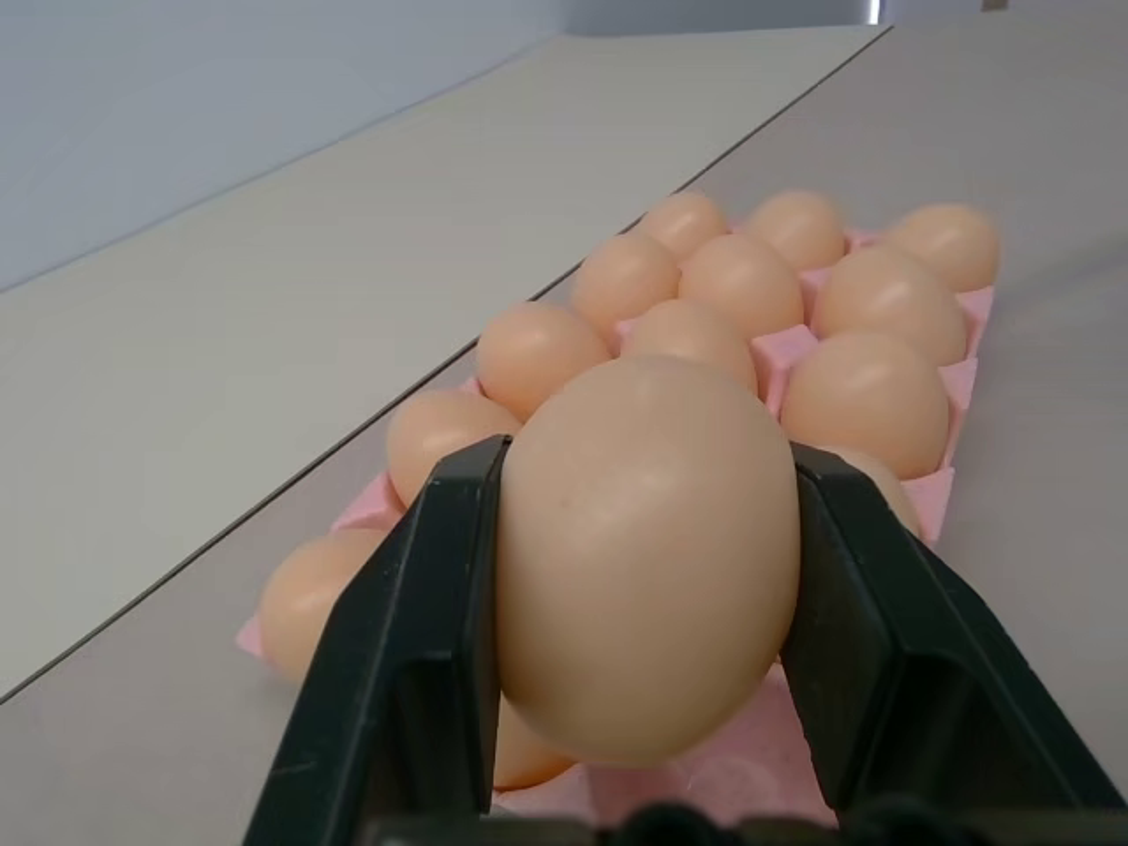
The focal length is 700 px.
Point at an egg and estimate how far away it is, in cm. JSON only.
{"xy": [647, 520], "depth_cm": 7.3}
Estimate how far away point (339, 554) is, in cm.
15.5
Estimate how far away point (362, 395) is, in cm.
27.3
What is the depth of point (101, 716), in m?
0.179
